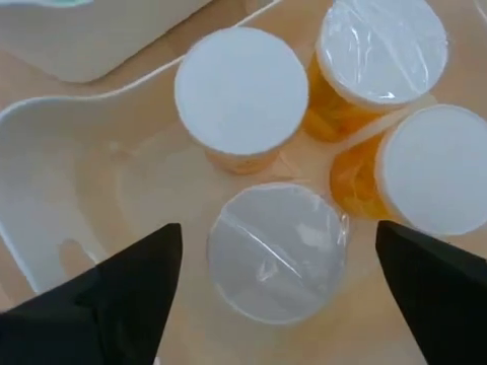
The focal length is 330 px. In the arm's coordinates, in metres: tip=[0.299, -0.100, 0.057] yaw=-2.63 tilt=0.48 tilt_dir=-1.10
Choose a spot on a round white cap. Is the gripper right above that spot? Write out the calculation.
Round white cap: at (277, 238)
Spot straight below the gripper: (283, 236)
Offset right in the picture ~ -0.002 m
Offset up in the picture ~ 0.000 m
Picture right, in the arm's axes = (cos(yaw), sin(yaw)) = (cos(-2.63), sin(-2.63)) = (-0.872, -0.490)
Picture up, in the arm's axes = (-sin(yaw), cos(yaw)) = (0.490, -0.872)
Move = offset right * picture right + offset up * picture up = -0.002 * (-0.872, -0.490) + 0.000 * (0.490, -0.872) = (0.002, 0.001) m
Goal = tip + move = (0.299, -0.100) + (0.002, 0.001) = (0.301, -0.099) m
Distance to move = sqrt(0.002**2 + 0.001**2) = 0.002 m
Lined up (within 0.02 m)? 0.002 < 0.02, so yes
